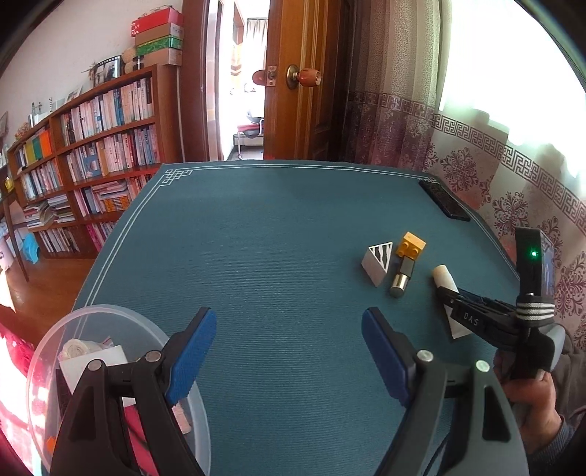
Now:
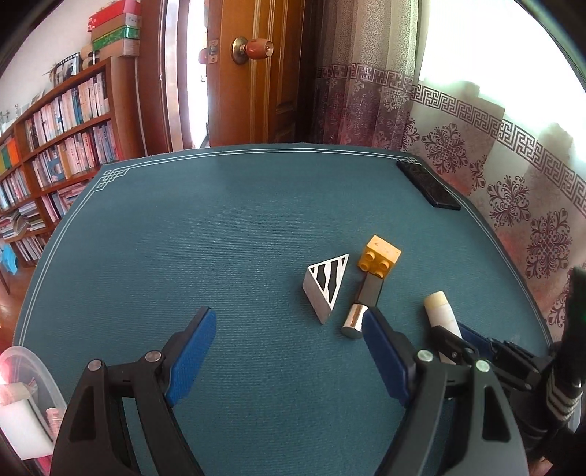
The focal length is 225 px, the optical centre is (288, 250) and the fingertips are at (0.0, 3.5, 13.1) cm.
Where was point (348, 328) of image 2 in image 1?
[395, 288]
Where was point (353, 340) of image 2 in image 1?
[397, 298]
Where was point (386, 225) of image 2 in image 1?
[414, 229]
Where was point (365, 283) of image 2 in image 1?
[403, 262]
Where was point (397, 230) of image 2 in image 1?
[422, 233]
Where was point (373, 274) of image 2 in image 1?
[407, 257]
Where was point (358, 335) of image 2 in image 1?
[400, 293]
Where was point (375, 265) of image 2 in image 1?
[408, 252]
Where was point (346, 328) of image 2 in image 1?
[393, 288]
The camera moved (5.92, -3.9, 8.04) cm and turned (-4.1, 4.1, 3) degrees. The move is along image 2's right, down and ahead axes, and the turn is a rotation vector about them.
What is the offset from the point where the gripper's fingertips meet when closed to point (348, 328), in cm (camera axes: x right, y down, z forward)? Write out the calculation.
Match in image 1: (395, 288)
Lens distortion: small
Without the rotation = (395, 288) rotated by (4.1, -4.1, -3) degrees = (376, 266)
Shift in y = 266 - 328 = -62 px
Pixels from centre = 266 - 250 = 16 px
Depth = (focal length * move down - pixels from centre * move ahead) / shift = (225 * (-3.9) - 16 * 8.04) / (-62) = (-877.5 - 128.64) / (-62) = -1006.14 / (-62) = 16.2 cm
Right of the camera: about 4.7 cm
Down from the camera: about 6.1 cm
From the fingertips = (right, down, depth) - fingertips = (4.7, 6.1, 16.2) - (0.0, 3.5, 13.1) = (4.7, 2.6, 3.1) cm
Is that point where the fingertips would close? no
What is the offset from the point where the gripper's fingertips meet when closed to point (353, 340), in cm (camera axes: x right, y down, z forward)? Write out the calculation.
Match in image 1: (397, 298)
Lens distortion: significant, but it mostly cancels in the depth
Without the rotation = (397, 298) rotated by (4.1, -4.1, -3) degrees = (378, 275)
Shift in y = 275 - 340 = -65 px
Pixels from centre = 275 - 250 = 25 px
Depth = (focal length * move down - pixels from centre * move ahead) / shift = (225 * (-3.9) - 25 * 8.04) / (-65) = (-877.5 - 201) / (-65) = -1078.5 / (-65) = 16.6 cm
Right of the camera: about 5.3 cm
Down from the camera: about 7.3 cm
From the fingertips = (right, down, depth) - fingertips = (5.3, 7.3, 16.6) - (0.0, 3.5, 13.1) = (5.3, 3.8, 3.5) cm
Is that point where the fingertips would close? no
